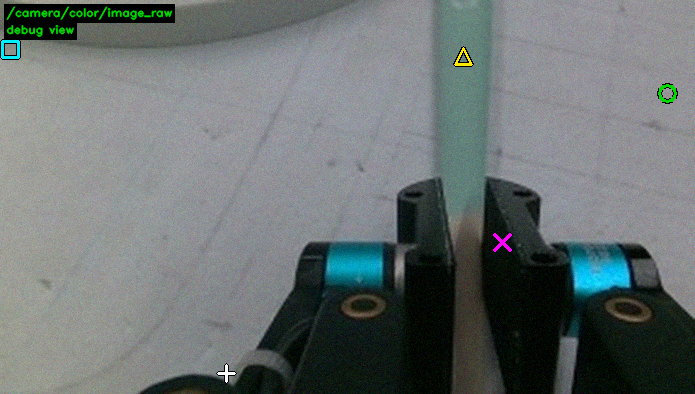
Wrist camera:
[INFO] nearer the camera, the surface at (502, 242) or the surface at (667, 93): the surface at (502, 242)
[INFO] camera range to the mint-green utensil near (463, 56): 14 centimetres
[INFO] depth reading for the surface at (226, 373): 10 centimetres
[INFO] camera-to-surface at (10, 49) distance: 16 centimetres
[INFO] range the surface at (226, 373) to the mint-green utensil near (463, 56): 10 centimetres
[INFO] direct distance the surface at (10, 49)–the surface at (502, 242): 15 centimetres
